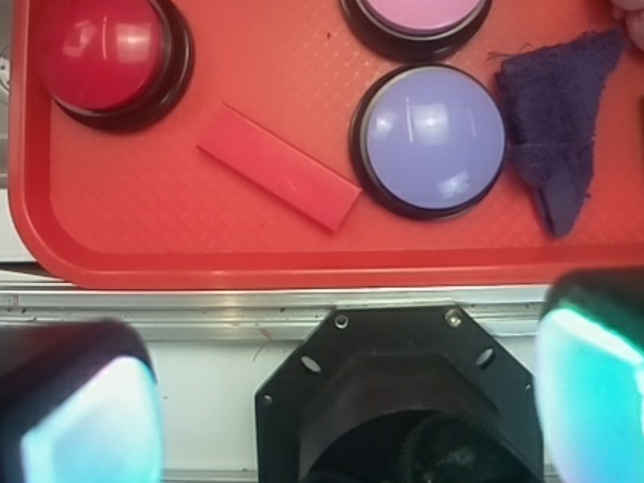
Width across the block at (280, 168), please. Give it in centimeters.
2.7 centimeters
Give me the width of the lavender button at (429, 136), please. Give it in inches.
3.0 inches
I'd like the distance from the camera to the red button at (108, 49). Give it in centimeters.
25.5 centimeters
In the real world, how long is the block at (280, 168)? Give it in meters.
0.090 meters
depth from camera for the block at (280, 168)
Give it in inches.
10.8 inches
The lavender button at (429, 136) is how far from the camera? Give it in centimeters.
26.0 centimeters
